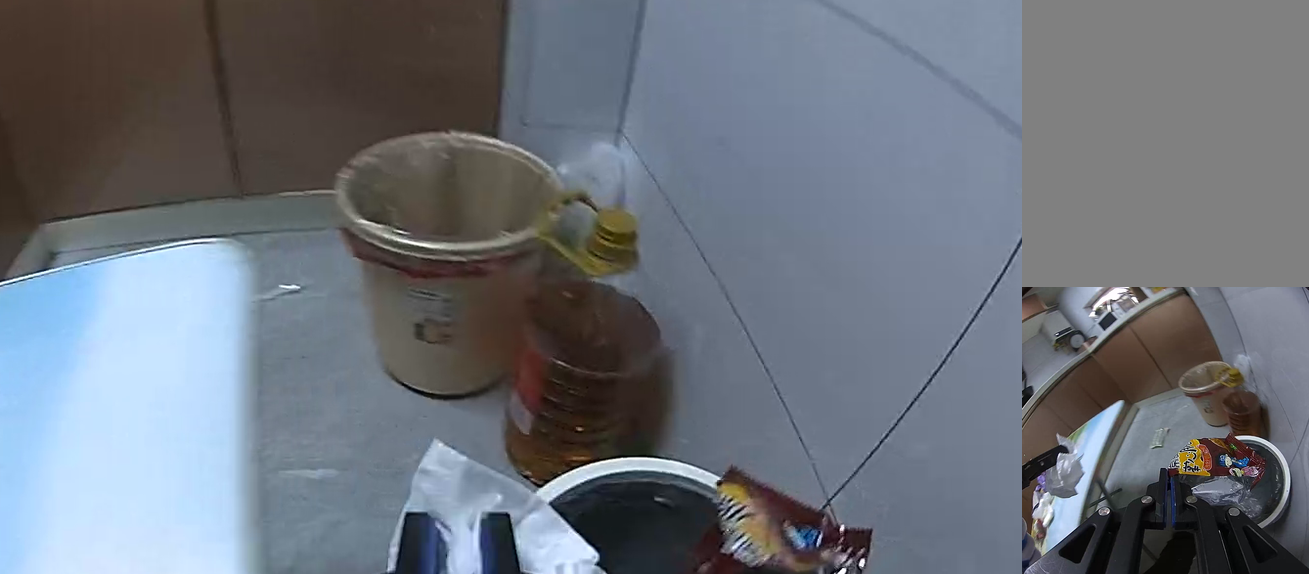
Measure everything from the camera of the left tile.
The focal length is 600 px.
* **real length of the tan lined basket at 447,262:** 0.35 m
* **the tan lined basket at 447,262 - width:** 0.22 m
* **farther from lens, the tan lined basket at 447,262 or the white-rimmed bin at 624,473:** the tan lined basket
